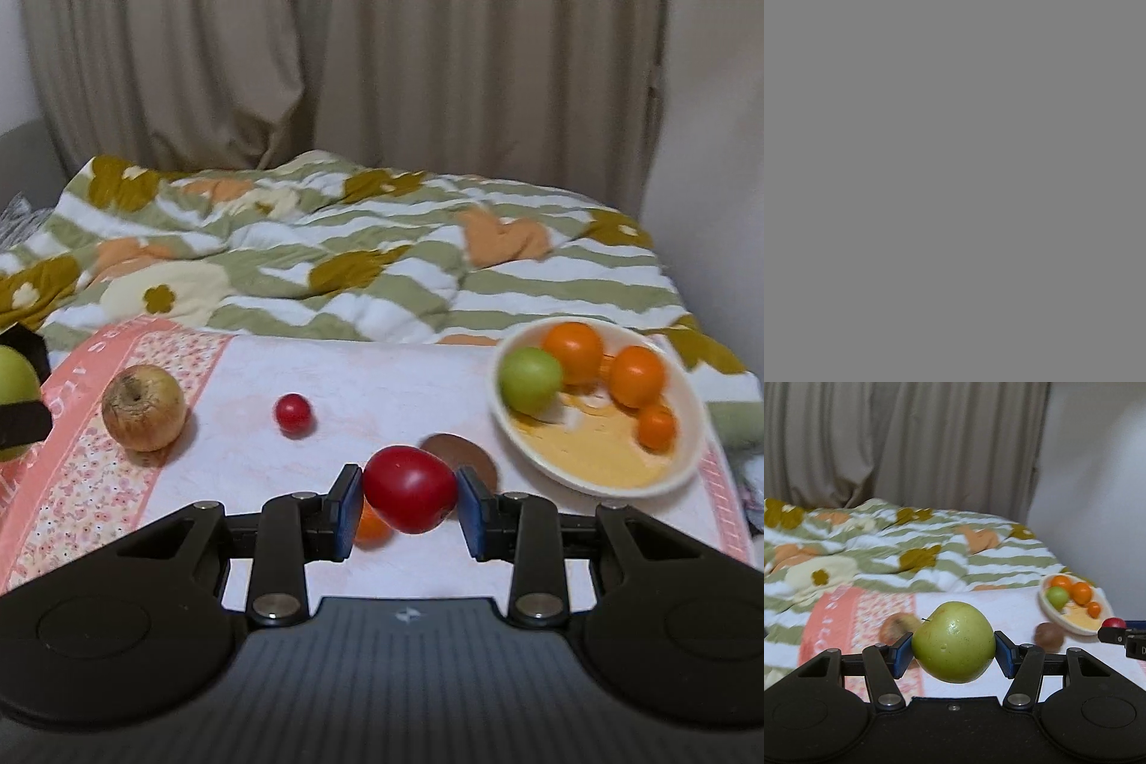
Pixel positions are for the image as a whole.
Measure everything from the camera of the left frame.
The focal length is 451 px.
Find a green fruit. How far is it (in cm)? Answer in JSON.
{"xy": [529, 379], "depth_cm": 33.6}
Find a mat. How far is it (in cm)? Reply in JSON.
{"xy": [98, 481], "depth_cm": 30.2}
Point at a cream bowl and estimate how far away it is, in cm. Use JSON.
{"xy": [683, 463], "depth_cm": 30.4}
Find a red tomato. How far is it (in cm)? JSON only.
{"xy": [409, 488], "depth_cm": 12.9}
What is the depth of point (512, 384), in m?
0.342
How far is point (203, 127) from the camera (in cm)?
117.4
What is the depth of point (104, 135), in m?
1.178
